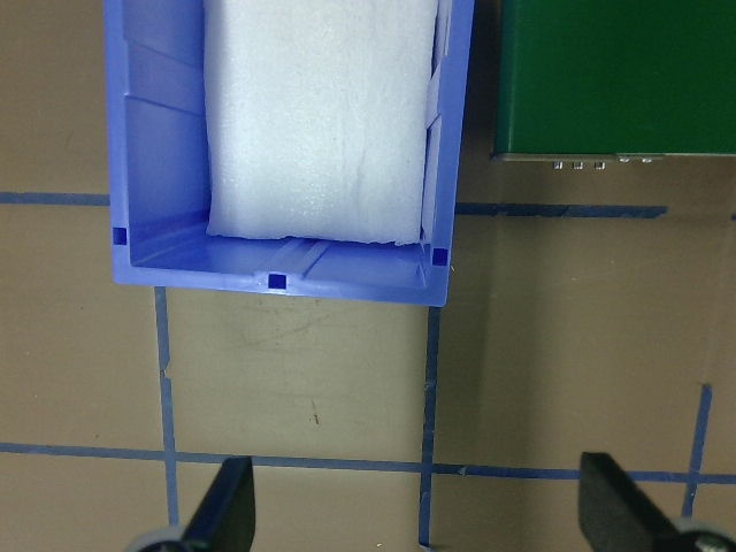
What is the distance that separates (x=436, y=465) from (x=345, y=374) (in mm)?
127

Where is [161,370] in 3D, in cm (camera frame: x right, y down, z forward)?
(-20.3, 9.0, 50.6)

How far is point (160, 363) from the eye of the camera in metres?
0.504

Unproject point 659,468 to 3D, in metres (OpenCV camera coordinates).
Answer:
(0.266, 0.183, 0.506)

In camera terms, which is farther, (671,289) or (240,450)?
(240,450)

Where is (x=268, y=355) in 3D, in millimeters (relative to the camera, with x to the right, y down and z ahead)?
(-101, 74, 496)

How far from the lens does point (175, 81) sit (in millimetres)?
373

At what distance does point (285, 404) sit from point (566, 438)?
26.5cm

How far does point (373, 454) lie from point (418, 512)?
78mm

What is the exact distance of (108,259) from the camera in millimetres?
479

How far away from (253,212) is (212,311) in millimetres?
119

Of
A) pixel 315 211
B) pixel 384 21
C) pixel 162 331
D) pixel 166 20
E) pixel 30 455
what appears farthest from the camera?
pixel 30 455

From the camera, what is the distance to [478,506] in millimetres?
527

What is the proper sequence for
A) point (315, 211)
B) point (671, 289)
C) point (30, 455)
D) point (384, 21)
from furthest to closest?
point (30, 455), point (671, 289), point (315, 211), point (384, 21)

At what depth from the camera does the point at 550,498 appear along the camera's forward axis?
0.521 m

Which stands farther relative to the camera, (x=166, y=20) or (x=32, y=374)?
(x=32, y=374)

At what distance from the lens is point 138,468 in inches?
21.13

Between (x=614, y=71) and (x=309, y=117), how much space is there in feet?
0.691

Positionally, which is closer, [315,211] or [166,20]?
[166,20]

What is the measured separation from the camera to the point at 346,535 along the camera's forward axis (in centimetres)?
54.4

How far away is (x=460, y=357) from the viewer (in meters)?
0.486

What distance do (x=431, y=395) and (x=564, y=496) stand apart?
167mm

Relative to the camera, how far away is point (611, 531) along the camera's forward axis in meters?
0.118
